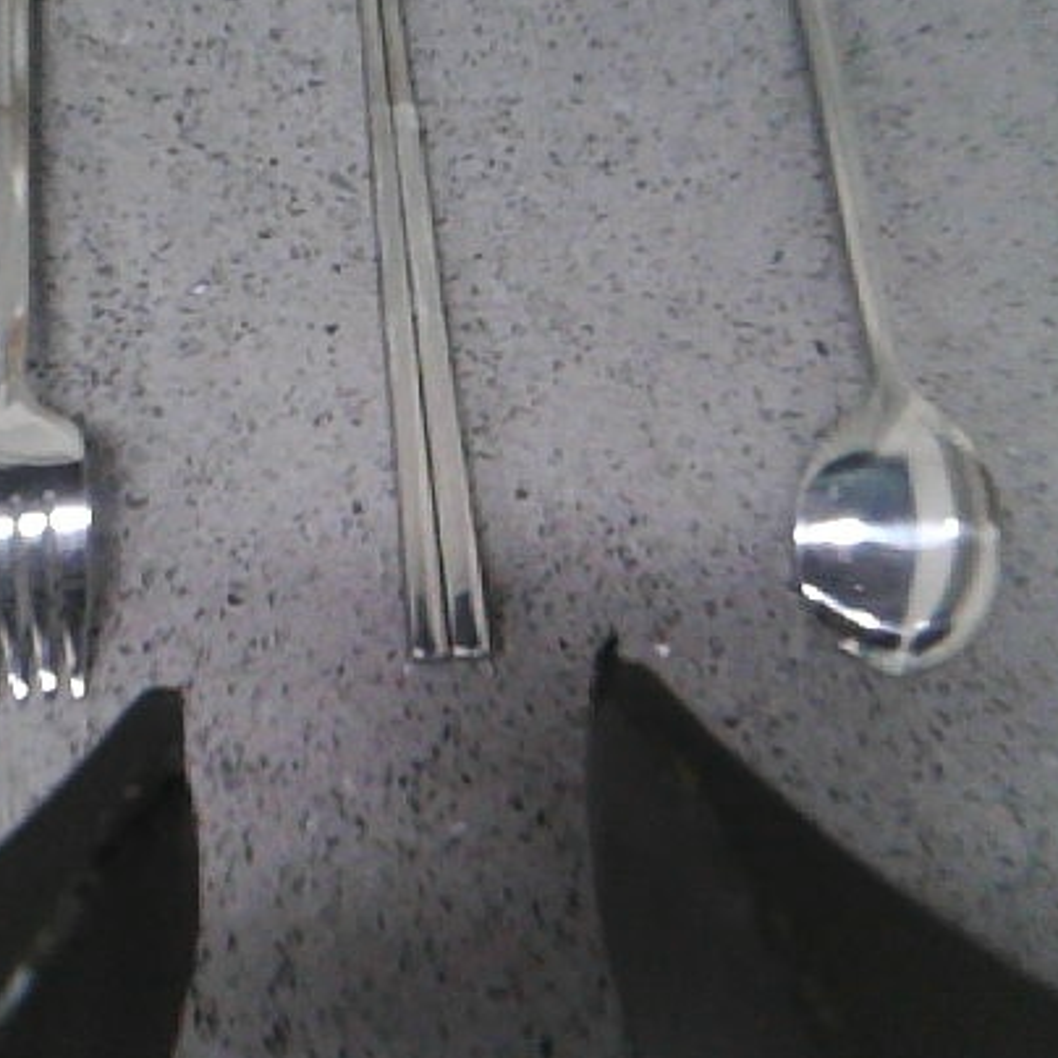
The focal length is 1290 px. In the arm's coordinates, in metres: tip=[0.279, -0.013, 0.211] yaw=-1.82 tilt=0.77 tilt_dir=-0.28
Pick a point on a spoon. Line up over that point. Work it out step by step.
Spoon: at (896, 532)
Going straight down, the gripper lands at: (383, 867)
Error right in the picture ≈ 0.093 m
Error up in the picture ≈ 0.056 m
Picture right, in the arm's axes = (cos(yaw), sin(yaw)) = (cos(-1.82), sin(-1.82)) = (-0.247, -0.969)
Picture up, in the arm's axes = (-sin(yaw), cos(yaw)) = (0.969, -0.247)
Move = error right · picture right + error up · picture up = 0.093 · (-0.247, -0.969) + 0.056 · (0.969, -0.247) = (0.031, -0.104) m
New position = tip + move = (0.279, -0.013) + (0.031, -0.104) = (0.310, -0.117) m
Length of the move = √(0.031² + (-0.104)²) = 0.109 m
Lined up before moving (within 0.02 m)? 0.109 ≥ 0.02, so no
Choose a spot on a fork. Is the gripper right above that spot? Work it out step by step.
Fork: at (14, 472)
Going straight down, the gripper lands at: (383, 867)
Error right in the picture ≈ -0.063 m
Error up in the picture ≈ 0.064 m
Picture right, in the arm's axes = (cos(yaw), sin(yaw)) = (cos(-1.82), sin(-1.82)) = (-0.247, -0.969)
Picture up, in the arm's axes = (-sin(yaw), cos(yaw)) = (0.969, -0.247)
Move = error right · picture right + error up · picture up = -0.063 · (-0.247, -0.969) + 0.064 · (0.969, -0.247) = (0.078, 0.045) m
New position = tip + move = (0.279, -0.013) + (0.078, 0.045) = (0.357, 0.032) m
Length of the move = √(0.078² + 0.045²) = 0.090 m
Lined up (within 0.02 m)? 0.090 ≥ 0.02, so no
